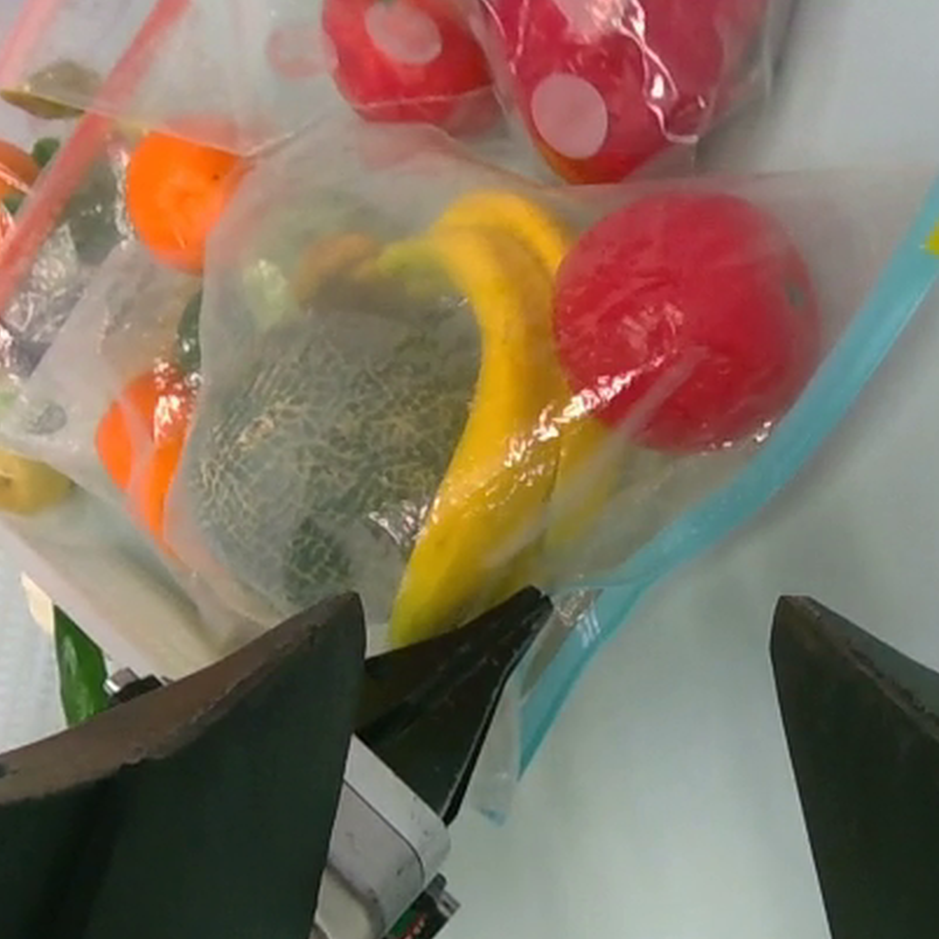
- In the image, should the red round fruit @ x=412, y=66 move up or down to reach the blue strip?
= down
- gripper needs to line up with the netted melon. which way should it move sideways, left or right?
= left
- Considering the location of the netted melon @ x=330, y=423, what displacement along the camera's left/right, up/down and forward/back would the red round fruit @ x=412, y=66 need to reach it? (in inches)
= left by 0.8, then down by 5.2, then back by 1.5
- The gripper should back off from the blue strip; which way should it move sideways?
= left
